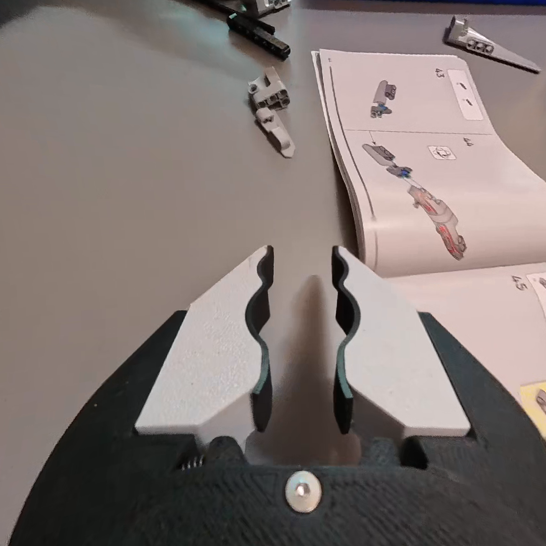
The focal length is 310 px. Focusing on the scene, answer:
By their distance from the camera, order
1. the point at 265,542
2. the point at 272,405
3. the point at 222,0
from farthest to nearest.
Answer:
the point at 222,0, the point at 272,405, the point at 265,542

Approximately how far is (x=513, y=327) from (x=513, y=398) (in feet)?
0.411

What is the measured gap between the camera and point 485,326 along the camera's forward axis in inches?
6.29

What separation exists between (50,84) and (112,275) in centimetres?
14.6

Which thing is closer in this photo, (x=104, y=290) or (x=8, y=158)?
(x=104, y=290)

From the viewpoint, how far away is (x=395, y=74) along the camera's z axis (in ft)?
0.772

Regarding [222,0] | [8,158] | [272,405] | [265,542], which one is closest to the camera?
[265,542]

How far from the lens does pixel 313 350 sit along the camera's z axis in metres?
0.158

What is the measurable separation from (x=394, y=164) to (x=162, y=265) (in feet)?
0.496

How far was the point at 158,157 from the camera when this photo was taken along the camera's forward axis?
20.0 cm

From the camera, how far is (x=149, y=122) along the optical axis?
0.687 feet

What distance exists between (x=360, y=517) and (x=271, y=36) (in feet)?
0.939

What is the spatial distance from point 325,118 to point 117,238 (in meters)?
0.157

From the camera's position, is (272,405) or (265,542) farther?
(272,405)

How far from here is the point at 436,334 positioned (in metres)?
0.081

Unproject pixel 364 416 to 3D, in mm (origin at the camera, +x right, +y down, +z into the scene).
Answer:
(21, 32, 67)

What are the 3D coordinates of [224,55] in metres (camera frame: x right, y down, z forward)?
(-0.034, -0.162, 0.236)

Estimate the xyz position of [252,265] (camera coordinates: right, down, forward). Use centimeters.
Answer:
(-0.7, -0.3, 11.7)

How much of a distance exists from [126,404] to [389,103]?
9.79 inches

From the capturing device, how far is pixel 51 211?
0.603 ft

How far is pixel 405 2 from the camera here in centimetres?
27.3

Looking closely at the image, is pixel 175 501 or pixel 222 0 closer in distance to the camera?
pixel 175 501

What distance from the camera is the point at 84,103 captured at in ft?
0.700
